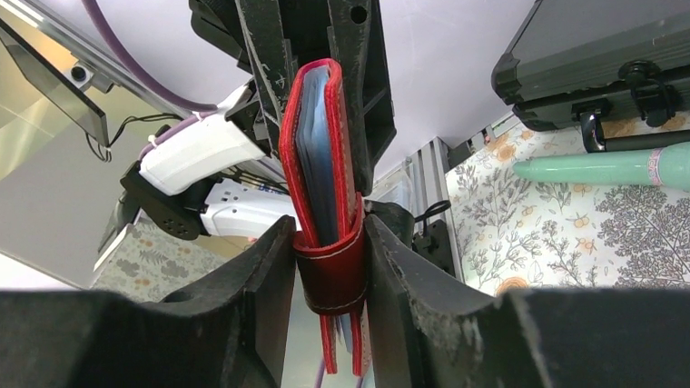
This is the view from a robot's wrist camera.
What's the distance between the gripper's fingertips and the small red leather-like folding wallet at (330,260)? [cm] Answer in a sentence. The gap is 2.6 centimeters.
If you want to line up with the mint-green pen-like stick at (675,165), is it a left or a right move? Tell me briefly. Right for the mint-green pen-like stick at (675,165).
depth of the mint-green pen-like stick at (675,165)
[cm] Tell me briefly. Estimated at 33.5 centimeters.
